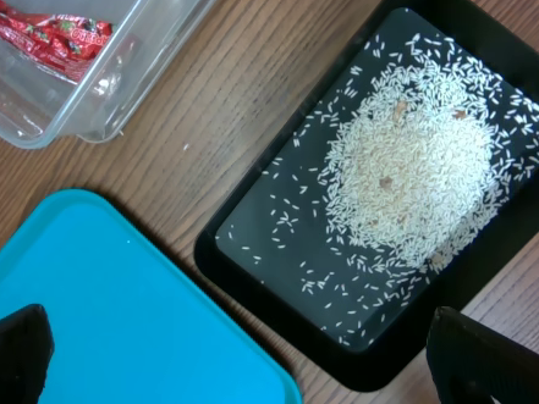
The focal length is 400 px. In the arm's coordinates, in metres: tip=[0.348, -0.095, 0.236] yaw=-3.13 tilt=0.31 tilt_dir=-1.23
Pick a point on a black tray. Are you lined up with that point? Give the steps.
Black tray: pixel (364, 366)
Where the gripper would land: (268, 184)
Gap right in the image ≈ 0.085 m
Gap up in the image ≈ -0.153 m
Image right, in the arm's axes = (cos(yaw), sin(yaw)) = (cos(-3.13), sin(-3.13)) = (-1.000, -0.012)
Image up, in the arm's axes = (-sin(yaw), cos(yaw)) = (0.012, -1.000)
Move = gap right · image right + gap up · image up = 0.085 · (-1.000, -0.012) + (-0.153) · (0.012, -1.000) = (-0.087, 0.152) m
New position = tip + move = (0.348, -0.095) + (-0.087, 0.152) = (0.261, 0.057) m
Length of the move = √((-0.087)² + 0.152²) = 0.175 m
Lined up (within 0.02 m)? 0.175 ≥ 0.02, so no
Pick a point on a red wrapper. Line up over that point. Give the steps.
Red wrapper: pixel (62, 39)
Where the gripper would land: (268, 184)
Gap right in the image ≈ -0.168 m
Gap up in the image ≈ 0.118 m
Image right, in the arm's axes = (cos(yaw), sin(yaw)) = (cos(-3.13), sin(-3.13)) = (-1.000, -0.012)
Image up, in the arm's axes = (-sin(yaw), cos(yaw)) = (0.012, -1.000)
Move = gap right · image right + gap up · image up = -0.168 · (-1.000, -0.012) + 0.118 · (0.012, -1.000) = (0.169, -0.116) m
New position = tip + move = (0.348, -0.095) + (0.169, -0.116) = (0.517, -0.211) m
Length of the move = √(0.169² + (-0.116)²) = 0.205 m
Lined up before the move (within 0.02 m)? 0.205 ≥ 0.02, so no
